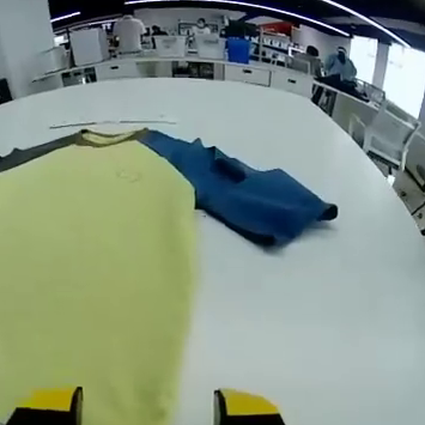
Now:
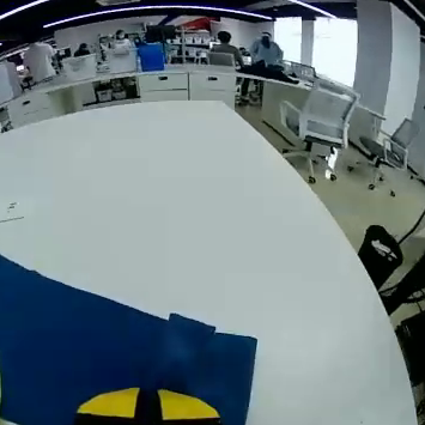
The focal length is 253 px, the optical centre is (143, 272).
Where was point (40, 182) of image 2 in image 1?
[178, 109]
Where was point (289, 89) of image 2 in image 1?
[359, 105]
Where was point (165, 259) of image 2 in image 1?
[292, 161]
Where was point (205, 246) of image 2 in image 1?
[314, 163]
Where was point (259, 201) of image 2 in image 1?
[342, 155]
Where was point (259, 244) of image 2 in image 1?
[346, 173]
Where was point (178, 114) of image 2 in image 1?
[276, 96]
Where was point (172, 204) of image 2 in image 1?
[289, 140]
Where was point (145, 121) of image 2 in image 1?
[251, 94]
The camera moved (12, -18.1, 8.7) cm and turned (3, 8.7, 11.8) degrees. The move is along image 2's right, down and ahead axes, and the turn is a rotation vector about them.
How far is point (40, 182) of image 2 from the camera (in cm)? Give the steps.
Match in image 1: (178, 109)
Lens distortion: too large to triangulate
Depth ~ 41.5 cm
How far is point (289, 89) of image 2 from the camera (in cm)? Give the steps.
Match in image 1: (359, 105)
Lens distortion: too large to triangulate
Depth ~ 164.6 cm
